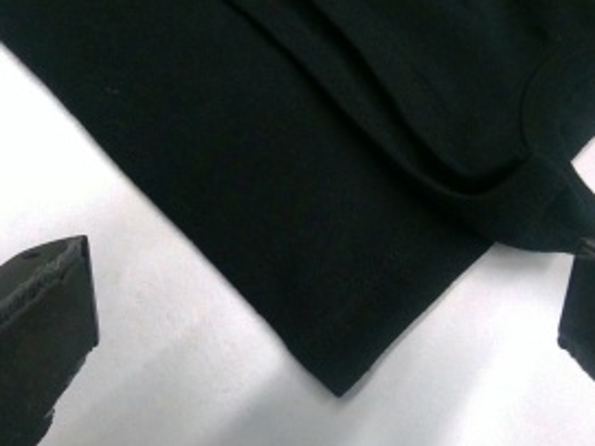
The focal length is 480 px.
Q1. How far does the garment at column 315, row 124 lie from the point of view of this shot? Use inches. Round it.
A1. 7 in.

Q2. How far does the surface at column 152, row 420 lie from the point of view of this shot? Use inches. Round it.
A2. 5 in.

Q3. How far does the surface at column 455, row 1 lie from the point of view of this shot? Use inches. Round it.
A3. 9 in.

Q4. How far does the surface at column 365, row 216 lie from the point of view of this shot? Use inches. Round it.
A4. 6 in.

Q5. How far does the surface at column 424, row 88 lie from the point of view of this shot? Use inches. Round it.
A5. 8 in.

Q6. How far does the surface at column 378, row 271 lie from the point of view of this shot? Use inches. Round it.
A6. 6 in.

